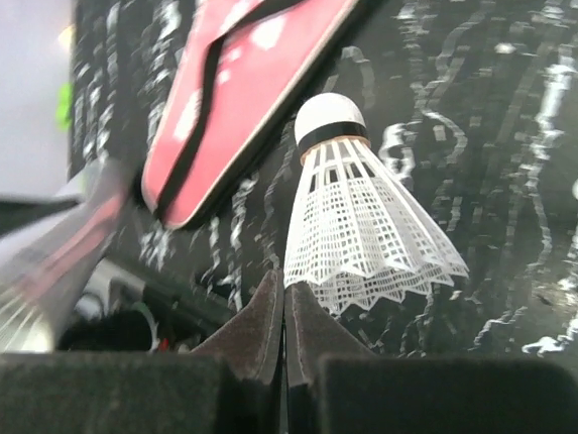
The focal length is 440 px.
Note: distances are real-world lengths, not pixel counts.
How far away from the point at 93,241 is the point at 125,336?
0.848 ft

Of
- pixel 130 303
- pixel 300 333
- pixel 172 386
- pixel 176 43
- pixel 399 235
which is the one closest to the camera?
pixel 172 386

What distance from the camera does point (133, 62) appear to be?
539 mm

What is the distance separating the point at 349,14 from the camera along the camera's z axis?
0.33 m

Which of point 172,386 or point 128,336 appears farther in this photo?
point 128,336

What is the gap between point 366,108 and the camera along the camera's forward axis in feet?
1.11

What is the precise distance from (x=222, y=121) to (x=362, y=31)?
0.16 m

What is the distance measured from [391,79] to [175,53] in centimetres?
27.1

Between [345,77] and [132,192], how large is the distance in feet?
1.09

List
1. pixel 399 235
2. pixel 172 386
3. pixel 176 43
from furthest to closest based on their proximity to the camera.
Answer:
pixel 176 43
pixel 399 235
pixel 172 386

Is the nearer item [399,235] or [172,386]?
[172,386]

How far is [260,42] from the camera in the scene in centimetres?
38.6

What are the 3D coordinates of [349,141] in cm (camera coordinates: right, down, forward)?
(2.1, -2.6, 15.3)

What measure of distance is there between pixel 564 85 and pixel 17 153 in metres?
0.72

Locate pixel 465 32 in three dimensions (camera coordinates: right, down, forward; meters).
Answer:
(0.117, -0.122, 0.289)

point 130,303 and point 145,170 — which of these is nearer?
point 145,170

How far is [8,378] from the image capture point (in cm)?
3.2

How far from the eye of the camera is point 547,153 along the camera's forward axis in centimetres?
26.4

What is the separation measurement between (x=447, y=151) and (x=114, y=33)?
0.47 m

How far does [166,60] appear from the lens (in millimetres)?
495

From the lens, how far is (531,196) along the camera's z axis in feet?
0.89

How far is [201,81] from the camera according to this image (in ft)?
1.41

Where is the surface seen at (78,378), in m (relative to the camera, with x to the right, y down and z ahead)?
(-0.016, 0.012, 0.032)
